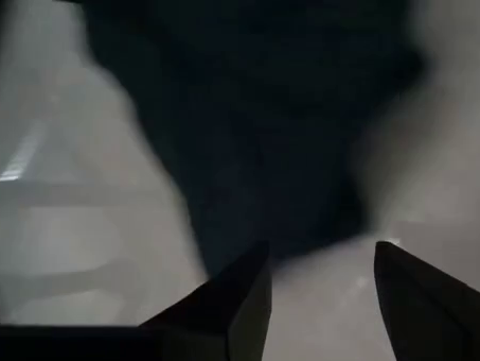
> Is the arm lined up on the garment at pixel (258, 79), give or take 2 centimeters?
no
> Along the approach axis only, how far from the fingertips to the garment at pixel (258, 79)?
12.9 centimeters
